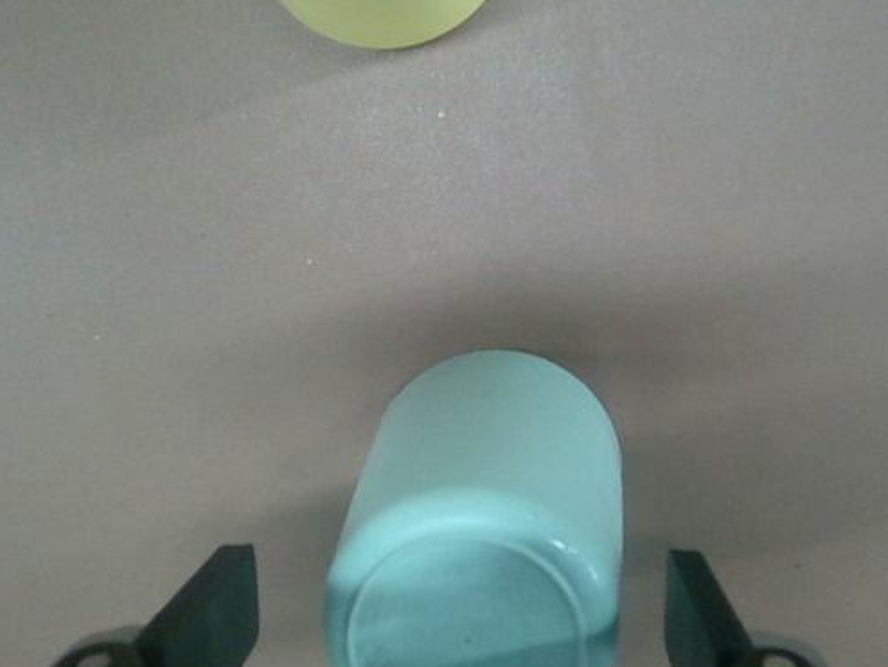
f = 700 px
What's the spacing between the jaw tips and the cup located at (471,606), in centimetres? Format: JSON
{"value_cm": 4.4}
